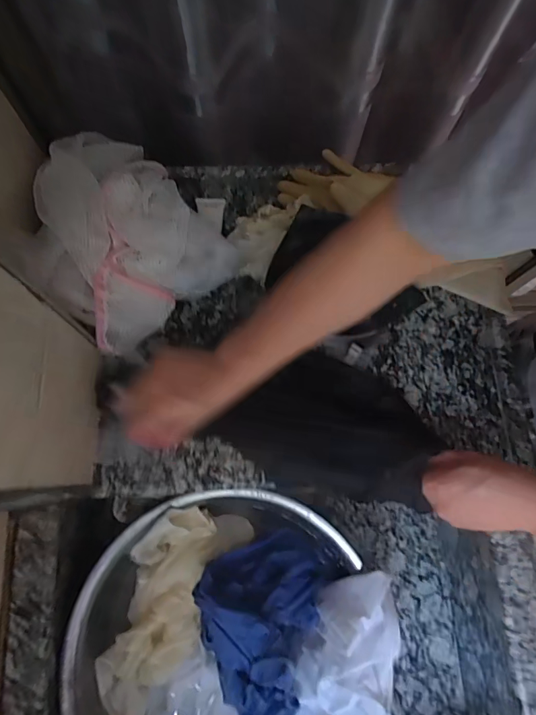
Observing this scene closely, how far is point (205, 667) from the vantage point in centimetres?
50.6

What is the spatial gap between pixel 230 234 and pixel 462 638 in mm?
605

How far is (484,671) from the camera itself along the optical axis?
1.682 ft

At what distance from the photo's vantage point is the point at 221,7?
55.0 centimetres

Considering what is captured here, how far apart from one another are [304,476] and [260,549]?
148mm

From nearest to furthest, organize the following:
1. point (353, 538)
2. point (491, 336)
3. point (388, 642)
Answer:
1. point (388, 642)
2. point (491, 336)
3. point (353, 538)

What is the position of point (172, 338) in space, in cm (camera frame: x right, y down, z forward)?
(-11.2, -2.3, 50.1)

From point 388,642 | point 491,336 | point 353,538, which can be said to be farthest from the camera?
point 353,538

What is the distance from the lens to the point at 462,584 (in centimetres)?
55.3

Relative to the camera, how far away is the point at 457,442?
483 mm

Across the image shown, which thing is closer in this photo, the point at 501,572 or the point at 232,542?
the point at 501,572

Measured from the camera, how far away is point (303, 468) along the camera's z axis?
1.461 feet

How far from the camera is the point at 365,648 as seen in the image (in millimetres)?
452

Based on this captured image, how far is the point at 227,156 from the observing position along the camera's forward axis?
0.708 m

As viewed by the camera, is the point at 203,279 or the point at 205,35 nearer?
the point at 203,279

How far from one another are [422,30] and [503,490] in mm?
635

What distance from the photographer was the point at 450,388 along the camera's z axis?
0.502 m

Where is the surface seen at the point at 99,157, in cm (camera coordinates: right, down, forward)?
(-19.4, -23.0, 48.8)

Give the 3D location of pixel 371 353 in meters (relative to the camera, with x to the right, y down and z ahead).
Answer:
(0.123, -0.005, 0.504)

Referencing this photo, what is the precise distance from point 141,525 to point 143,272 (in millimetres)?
296

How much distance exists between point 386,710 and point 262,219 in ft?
1.801

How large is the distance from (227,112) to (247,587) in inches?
24.37

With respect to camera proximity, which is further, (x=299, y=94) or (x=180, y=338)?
(x=299, y=94)
